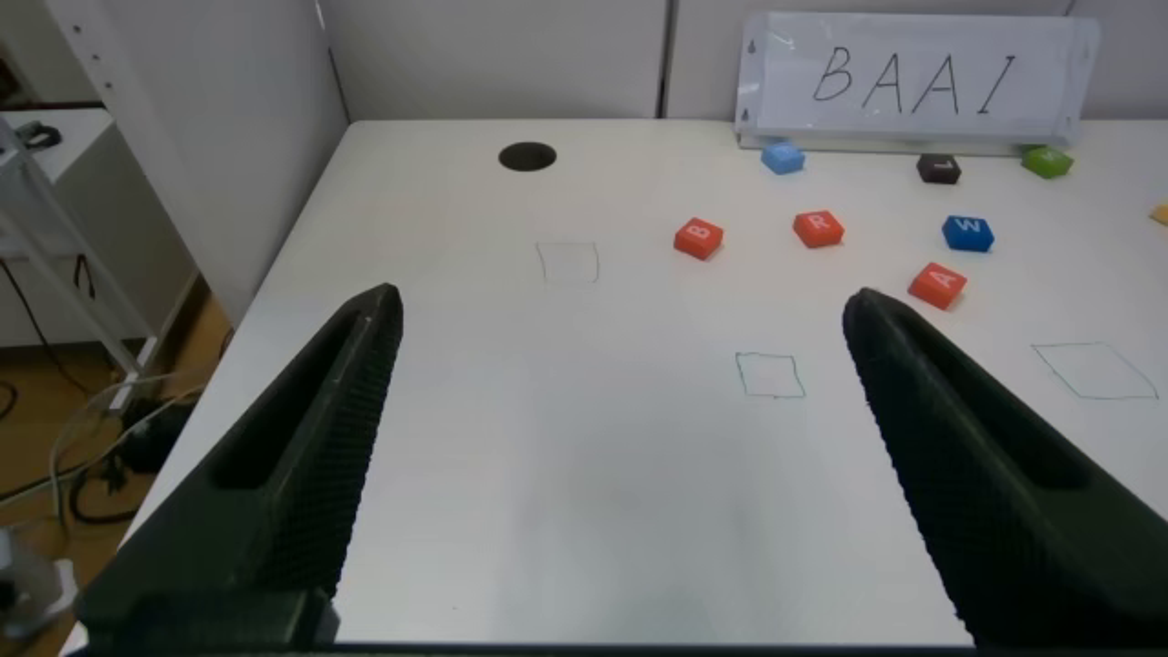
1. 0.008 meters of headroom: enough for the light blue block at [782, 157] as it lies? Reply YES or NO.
NO
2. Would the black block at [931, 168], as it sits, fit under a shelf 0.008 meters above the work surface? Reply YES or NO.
NO
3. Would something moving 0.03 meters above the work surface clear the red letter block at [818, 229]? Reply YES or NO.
YES
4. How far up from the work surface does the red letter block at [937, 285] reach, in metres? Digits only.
0.017
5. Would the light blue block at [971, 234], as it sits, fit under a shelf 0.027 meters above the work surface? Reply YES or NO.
YES
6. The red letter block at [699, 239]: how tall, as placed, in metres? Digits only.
0.018
